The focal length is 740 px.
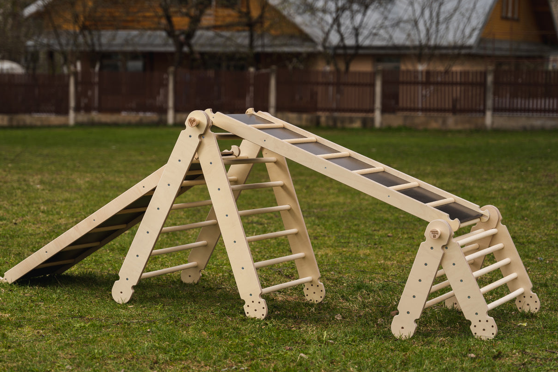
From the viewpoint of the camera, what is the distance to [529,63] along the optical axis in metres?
32.0

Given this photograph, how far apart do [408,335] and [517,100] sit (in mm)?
21477

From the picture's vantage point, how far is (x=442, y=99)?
25.3m

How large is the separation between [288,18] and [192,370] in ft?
94.1

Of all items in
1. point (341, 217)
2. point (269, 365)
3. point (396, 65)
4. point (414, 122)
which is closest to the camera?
point (269, 365)

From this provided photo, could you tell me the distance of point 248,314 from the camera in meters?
4.92

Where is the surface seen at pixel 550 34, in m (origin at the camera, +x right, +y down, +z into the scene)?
(12.96, -7.27, 35.72)

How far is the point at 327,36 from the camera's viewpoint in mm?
30667

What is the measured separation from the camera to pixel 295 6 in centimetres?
3133

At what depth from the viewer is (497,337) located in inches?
178

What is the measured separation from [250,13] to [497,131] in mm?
12290

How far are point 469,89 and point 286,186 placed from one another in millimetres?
20723

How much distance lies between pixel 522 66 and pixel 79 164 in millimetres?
24034

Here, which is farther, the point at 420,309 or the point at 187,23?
the point at 187,23

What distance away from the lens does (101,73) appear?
2693 centimetres

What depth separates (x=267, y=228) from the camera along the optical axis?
8437 mm

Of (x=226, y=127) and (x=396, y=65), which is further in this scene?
(x=396, y=65)

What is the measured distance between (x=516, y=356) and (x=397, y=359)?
682 mm

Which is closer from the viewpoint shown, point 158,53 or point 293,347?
point 293,347

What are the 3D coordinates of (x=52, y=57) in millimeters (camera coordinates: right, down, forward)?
(-10933, -6223, 35472)

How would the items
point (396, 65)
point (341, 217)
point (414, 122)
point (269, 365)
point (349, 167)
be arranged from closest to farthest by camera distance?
1. point (269, 365)
2. point (349, 167)
3. point (341, 217)
4. point (414, 122)
5. point (396, 65)

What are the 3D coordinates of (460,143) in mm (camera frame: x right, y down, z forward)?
(4755, -1118, 19536)

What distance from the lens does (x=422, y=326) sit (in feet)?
15.9
